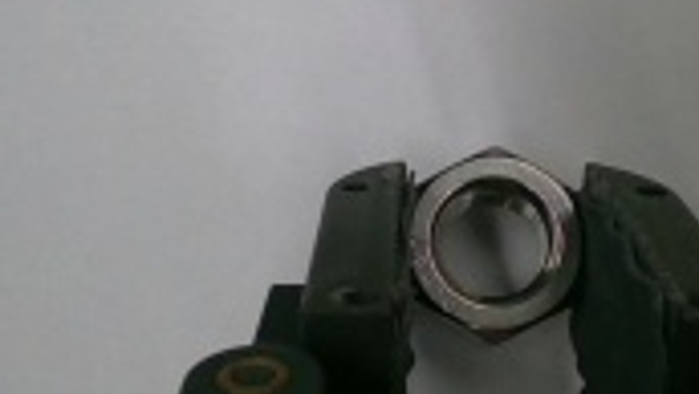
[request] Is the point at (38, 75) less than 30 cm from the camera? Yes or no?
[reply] Yes
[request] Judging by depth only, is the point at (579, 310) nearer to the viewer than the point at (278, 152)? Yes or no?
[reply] Yes
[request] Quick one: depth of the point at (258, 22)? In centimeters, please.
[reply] 12.7 cm
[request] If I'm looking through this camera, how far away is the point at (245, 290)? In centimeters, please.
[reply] 12.0 cm
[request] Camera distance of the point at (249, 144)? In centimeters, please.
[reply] 12.4 cm
